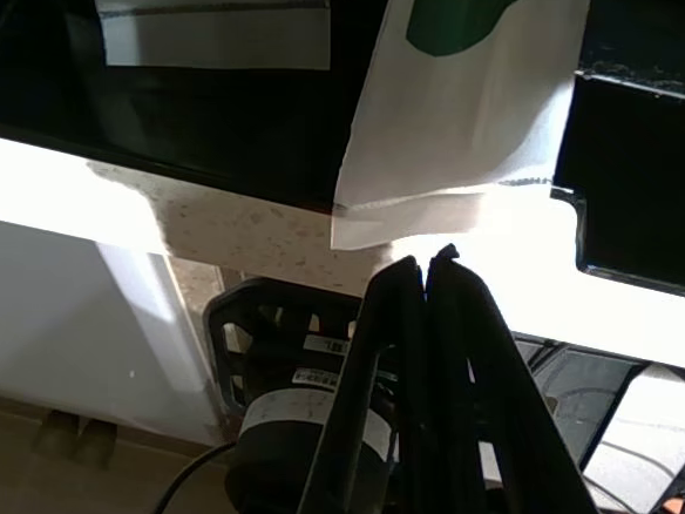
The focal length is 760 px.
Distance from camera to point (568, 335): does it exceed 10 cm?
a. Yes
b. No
a. Yes
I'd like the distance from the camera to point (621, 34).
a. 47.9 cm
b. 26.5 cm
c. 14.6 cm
c. 14.6 cm
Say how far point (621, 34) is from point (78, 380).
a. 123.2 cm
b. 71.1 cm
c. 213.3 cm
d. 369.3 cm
a. 123.2 cm
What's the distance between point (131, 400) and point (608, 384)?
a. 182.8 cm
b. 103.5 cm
b. 103.5 cm
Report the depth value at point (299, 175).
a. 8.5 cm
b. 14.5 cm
b. 14.5 cm
